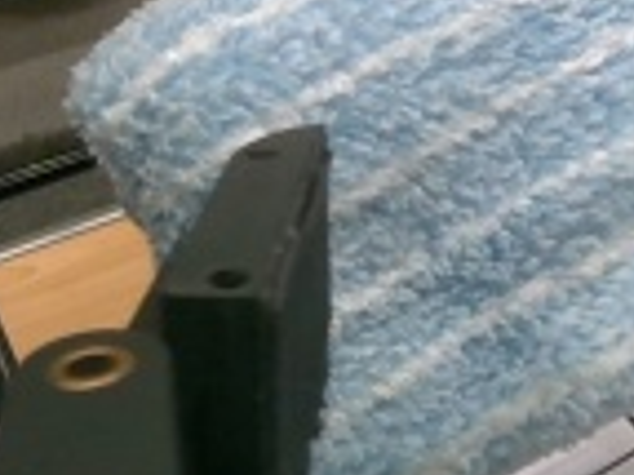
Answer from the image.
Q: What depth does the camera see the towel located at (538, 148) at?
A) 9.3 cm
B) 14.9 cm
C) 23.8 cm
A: B
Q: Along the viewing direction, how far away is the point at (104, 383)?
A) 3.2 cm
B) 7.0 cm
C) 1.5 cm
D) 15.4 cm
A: B
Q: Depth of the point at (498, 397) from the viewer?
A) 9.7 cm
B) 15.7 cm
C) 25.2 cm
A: B
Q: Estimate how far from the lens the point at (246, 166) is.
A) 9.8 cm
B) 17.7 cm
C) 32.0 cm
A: A
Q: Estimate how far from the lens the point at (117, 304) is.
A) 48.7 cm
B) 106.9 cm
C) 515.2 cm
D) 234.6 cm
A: A
